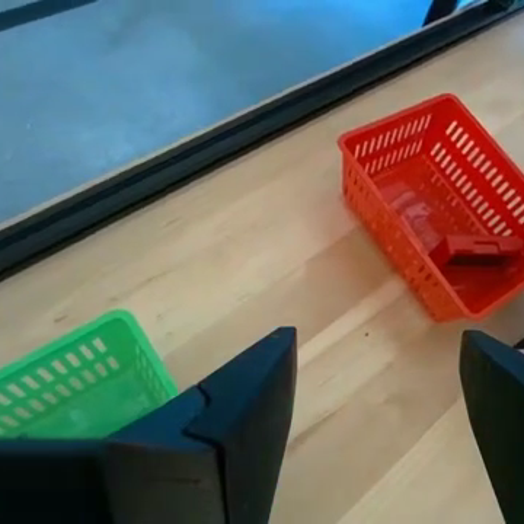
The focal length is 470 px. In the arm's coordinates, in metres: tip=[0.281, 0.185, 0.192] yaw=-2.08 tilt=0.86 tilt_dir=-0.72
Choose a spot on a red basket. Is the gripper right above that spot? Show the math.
Red basket: pixel (434, 184)
Going straight down, the gripper lands at: (274, 450)
Gap right in the image ≈ 0.120 m
Gap up in the image ≈ 0.209 m
Image right, in the arm's axes = (cos(yaw), sin(yaw)) = (cos(-2.08), sin(-2.08)) = (-0.487, -0.873)
Image up, in the arm's axes = (-sin(yaw), cos(yaw)) = (0.873, -0.487)
Move = gap right · image right + gap up · image up = 0.120 · (-0.487, -0.873) + 0.209 · (0.873, -0.487) = (0.124, -0.207) m
Target = tip + move = (0.281, 0.185) + (0.124, -0.207) = (0.405, -0.022) m
Length of the move = √(0.124² + (-0.207)²) = 0.241 m
Lined up (within 0.02 m)? 0.241 ≥ 0.02, so no
